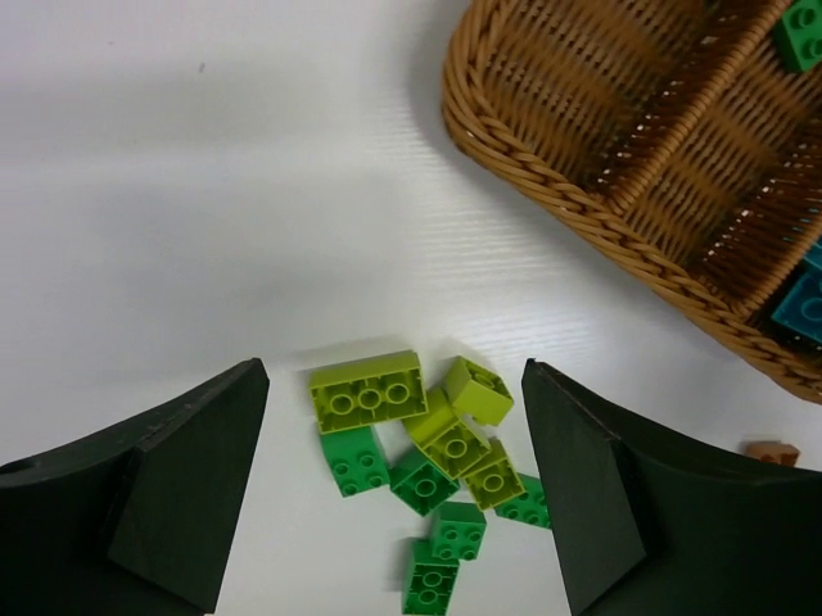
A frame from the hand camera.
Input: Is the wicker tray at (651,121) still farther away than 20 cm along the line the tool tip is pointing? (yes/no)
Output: no
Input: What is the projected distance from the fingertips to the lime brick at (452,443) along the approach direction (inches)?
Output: Looks like 2.1 in.
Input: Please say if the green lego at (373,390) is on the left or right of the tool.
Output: Pretty sure it's left.
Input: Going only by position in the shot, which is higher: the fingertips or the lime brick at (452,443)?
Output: The fingertips are higher in the shot.
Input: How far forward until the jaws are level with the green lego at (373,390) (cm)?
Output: 6.5 cm along the approach axis.
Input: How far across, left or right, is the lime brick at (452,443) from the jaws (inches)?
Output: Something like 1.2 in to the right.
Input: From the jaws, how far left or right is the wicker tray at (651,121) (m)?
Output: I'd say 0.123 m to the right.
